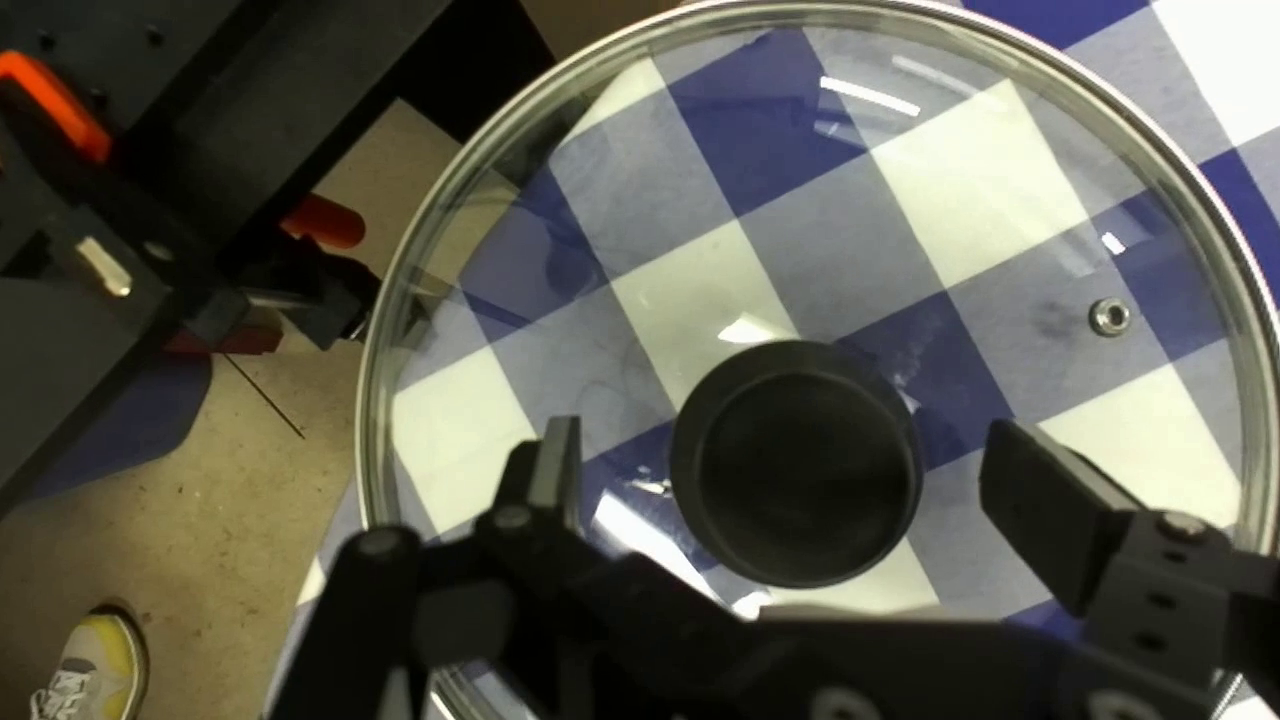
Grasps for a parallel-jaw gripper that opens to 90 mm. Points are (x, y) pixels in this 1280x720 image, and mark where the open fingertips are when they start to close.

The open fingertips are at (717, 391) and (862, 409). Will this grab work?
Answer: No

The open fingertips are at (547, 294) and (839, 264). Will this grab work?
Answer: No

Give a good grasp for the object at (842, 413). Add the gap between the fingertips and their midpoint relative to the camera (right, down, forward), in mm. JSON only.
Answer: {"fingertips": [[638, 452], [943, 438]], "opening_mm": 78, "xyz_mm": [37, 22, 191]}

